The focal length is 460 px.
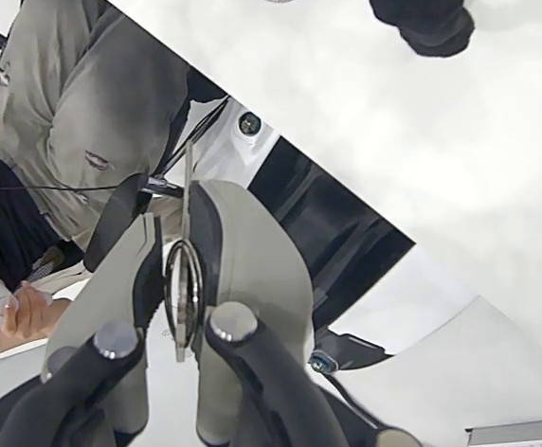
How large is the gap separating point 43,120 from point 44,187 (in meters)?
0.142

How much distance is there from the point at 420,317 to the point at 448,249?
1.475 feet

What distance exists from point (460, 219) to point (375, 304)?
1.573ft

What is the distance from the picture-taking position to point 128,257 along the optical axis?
0.106 metres

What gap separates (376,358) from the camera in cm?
101.6

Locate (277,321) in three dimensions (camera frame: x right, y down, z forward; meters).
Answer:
(0.001, 0.021, 0.097)

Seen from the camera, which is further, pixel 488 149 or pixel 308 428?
pixel 488 149

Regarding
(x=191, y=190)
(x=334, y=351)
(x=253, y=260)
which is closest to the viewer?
(x=253, y=260)

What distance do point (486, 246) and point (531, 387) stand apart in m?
1.004

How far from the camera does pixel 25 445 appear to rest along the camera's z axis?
2.41 inches

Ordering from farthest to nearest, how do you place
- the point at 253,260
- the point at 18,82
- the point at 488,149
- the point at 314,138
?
the point at 18,82 > the point at 314,138 > the point at 488,149 > the point at 253,260

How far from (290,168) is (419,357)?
2.610ft

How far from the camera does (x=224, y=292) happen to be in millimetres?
99

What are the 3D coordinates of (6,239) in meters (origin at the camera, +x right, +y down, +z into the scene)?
(-0.543, 0.036, 0.845)

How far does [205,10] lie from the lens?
0.500 m

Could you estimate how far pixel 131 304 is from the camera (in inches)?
3.67

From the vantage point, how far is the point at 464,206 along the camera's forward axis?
1.515 ft

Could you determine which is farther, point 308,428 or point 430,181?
point 430,181

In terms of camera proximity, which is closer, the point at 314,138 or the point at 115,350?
the point at 115,350

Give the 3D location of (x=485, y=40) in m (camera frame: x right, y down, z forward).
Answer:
(0.173, -0.148, 0.388)

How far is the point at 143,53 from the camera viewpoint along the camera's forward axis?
2.376 ft

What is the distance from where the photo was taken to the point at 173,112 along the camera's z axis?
2.638 feet

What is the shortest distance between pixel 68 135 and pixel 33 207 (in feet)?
0.617
